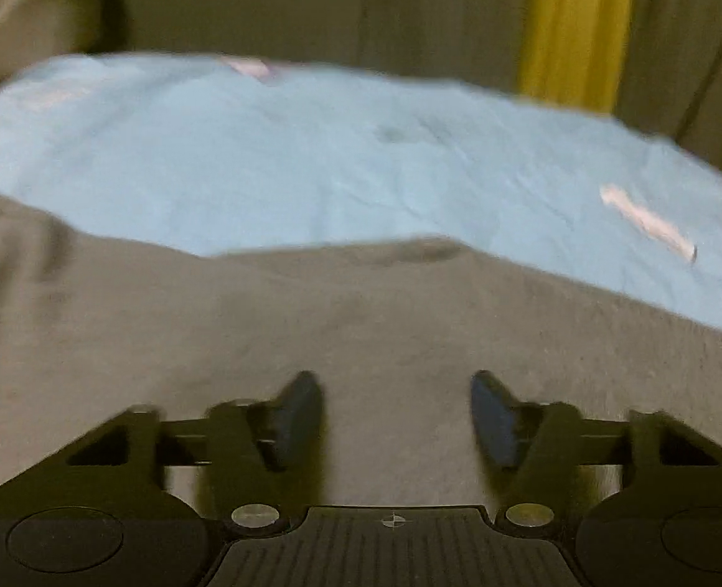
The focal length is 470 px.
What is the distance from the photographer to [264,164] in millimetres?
326

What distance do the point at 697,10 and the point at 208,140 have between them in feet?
3.572

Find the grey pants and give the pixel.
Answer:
(328, 342)

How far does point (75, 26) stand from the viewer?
97.4 centimetres

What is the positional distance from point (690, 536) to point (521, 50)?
3.633 feet

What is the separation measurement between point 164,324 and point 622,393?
18.8 centimetres

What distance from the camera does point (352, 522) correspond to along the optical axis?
6.2 cm

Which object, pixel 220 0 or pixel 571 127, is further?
pixel 220 0

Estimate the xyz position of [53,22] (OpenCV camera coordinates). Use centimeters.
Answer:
(-85.1, -71.5, 89.2)

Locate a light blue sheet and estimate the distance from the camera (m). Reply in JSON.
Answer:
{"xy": [328, 155], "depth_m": 0.337}

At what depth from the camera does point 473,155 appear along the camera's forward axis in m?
0.347

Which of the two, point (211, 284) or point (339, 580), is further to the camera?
point (211, 284)

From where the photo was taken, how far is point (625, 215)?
0.306 metres

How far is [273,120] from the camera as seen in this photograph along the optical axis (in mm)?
376

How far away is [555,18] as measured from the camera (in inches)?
32.76

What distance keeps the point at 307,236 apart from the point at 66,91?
382mm

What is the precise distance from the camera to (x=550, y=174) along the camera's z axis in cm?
33.9

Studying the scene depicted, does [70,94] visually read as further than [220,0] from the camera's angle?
No

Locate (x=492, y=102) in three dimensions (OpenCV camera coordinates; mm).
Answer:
(131, -194, 430)
